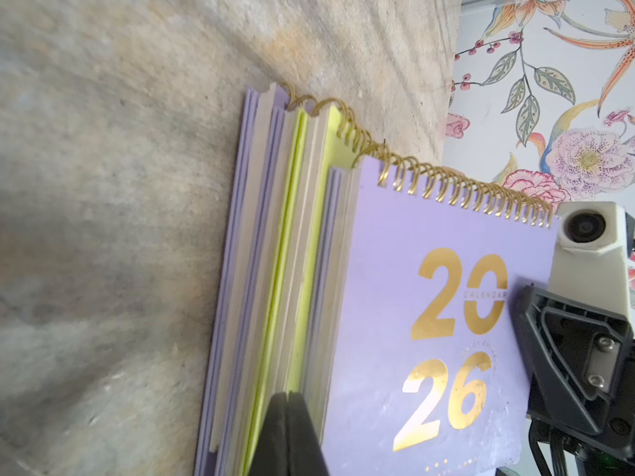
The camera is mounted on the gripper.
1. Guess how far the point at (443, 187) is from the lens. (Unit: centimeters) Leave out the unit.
13.0
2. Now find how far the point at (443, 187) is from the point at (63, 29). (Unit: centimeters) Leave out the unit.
12.9
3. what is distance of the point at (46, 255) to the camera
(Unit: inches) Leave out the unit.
2.8
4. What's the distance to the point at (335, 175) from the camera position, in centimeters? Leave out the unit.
10.8
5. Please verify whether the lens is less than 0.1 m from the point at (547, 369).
No.
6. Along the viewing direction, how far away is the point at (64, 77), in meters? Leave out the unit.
0.069
